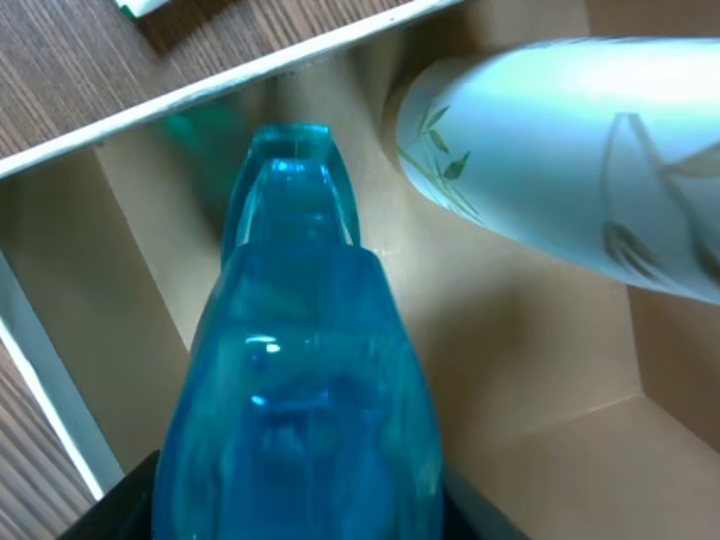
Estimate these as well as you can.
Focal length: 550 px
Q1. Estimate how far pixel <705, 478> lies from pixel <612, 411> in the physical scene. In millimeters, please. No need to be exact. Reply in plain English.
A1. Somewhere around 50 mm.

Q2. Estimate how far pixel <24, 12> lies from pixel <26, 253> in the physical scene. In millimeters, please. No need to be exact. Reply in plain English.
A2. Somewhere around 106 mm.

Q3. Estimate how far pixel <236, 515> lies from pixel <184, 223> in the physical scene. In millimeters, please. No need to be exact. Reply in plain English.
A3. Somewhere around 156 mm.

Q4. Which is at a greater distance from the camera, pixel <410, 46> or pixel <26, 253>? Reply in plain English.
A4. Pixel <410, 46> is more distant.

